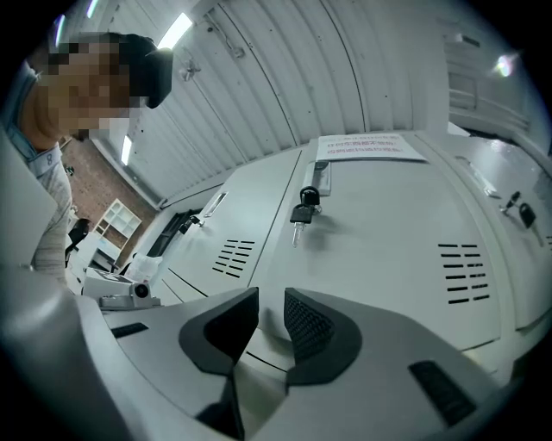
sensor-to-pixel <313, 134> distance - 113 centimetres
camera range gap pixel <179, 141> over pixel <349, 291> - 133 centimetres
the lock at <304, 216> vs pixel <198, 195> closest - the lock at <304, 216>
